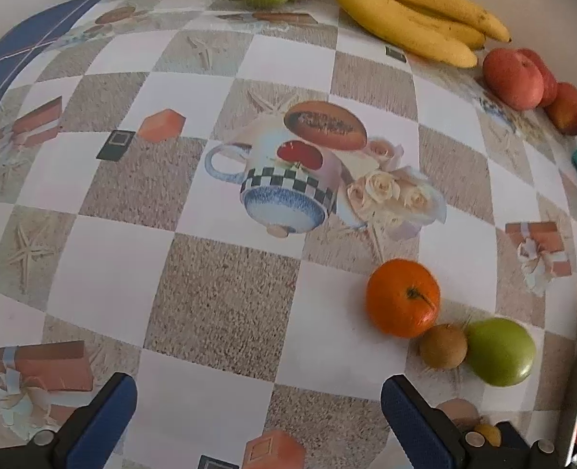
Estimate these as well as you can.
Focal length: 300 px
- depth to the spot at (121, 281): 13.3 centimeters
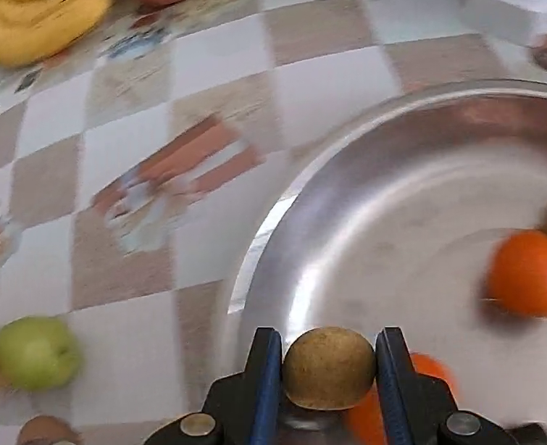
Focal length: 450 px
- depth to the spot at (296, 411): 15.7 centimeters
